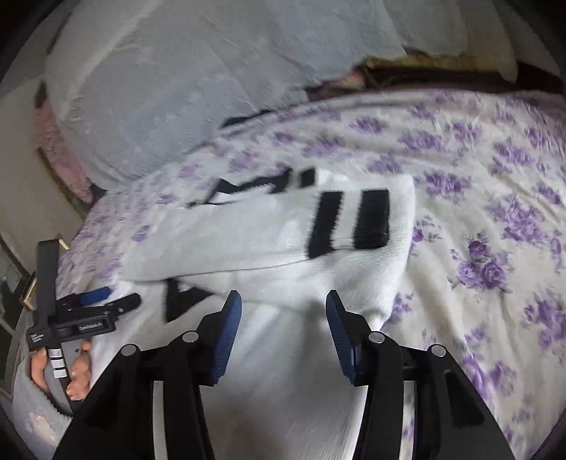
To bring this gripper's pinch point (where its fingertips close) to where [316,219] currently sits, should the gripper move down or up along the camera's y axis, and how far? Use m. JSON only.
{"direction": "up", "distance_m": 0.054}

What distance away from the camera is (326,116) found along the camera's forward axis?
1.090ft

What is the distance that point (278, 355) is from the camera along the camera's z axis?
11.5cm

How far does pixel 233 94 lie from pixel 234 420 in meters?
0.700

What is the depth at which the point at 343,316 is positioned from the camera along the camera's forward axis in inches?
3.64

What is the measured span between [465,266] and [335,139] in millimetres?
256

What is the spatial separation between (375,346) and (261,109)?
0.646 metres

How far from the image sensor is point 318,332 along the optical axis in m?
0.117

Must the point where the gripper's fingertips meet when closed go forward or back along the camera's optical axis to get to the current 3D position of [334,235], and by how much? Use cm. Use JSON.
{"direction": "forward", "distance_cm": 2.7}

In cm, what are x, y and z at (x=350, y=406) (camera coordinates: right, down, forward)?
(3.3, 8.4, 8.3)

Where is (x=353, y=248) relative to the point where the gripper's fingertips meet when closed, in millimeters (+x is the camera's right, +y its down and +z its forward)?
(47, -31, 17)

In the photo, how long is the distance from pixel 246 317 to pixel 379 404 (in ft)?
0.360

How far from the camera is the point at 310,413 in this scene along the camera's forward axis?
8.6 cm

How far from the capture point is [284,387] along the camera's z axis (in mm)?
100

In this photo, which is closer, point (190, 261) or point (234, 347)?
point (234, 347)

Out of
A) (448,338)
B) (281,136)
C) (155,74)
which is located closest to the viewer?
(448,338)

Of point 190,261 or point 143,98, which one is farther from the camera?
point 143,98

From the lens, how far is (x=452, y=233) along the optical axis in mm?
132

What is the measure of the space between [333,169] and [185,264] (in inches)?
7.90

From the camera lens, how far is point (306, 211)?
18.9 cm

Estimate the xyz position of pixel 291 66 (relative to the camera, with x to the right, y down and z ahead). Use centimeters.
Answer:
(1.7, -44.9, 42.8)

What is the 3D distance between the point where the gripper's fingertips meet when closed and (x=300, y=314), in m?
0.012

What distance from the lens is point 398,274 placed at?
0.401 ft

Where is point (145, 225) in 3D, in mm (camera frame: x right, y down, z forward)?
(-265, -29, 354)

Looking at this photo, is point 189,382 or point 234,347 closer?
point 189,382

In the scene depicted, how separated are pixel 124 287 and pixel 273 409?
0.268 metres

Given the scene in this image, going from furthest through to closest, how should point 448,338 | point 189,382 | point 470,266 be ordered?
point 470,266 > point 448,338 > point 189,382
